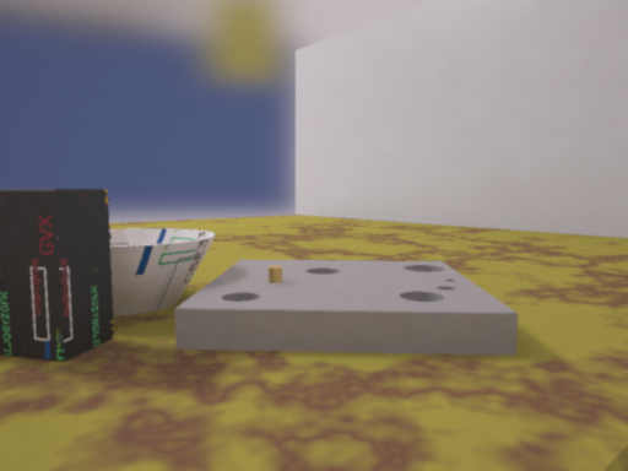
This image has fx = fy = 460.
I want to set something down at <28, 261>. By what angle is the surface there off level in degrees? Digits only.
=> 90
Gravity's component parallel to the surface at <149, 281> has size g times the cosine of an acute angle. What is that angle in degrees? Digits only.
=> 31
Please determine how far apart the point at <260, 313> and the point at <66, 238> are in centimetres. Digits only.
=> 8.3
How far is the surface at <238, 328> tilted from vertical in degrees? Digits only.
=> 0
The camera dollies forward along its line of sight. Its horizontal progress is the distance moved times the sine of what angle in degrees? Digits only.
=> 84
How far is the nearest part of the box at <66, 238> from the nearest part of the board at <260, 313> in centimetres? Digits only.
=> 3.3
